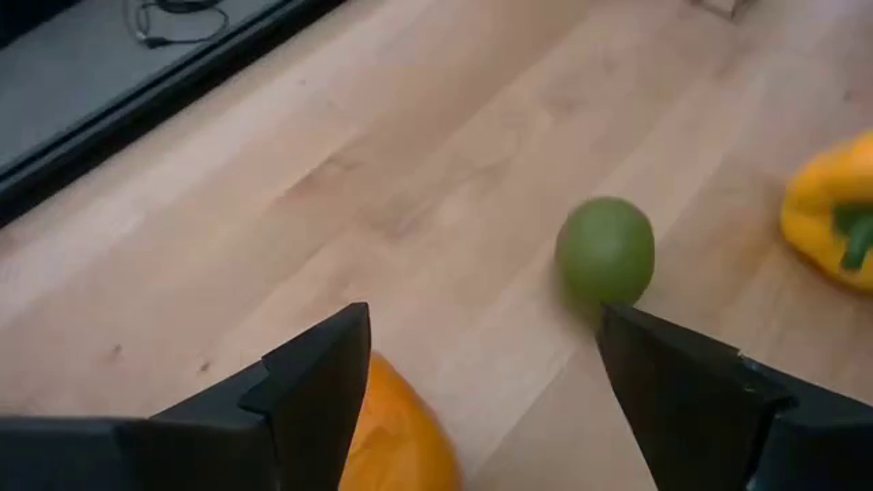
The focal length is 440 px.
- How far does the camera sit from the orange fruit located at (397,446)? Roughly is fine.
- 0.15 metres
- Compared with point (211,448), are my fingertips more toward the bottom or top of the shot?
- top
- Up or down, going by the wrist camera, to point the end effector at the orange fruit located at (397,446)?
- down
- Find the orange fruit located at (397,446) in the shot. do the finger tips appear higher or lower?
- higher
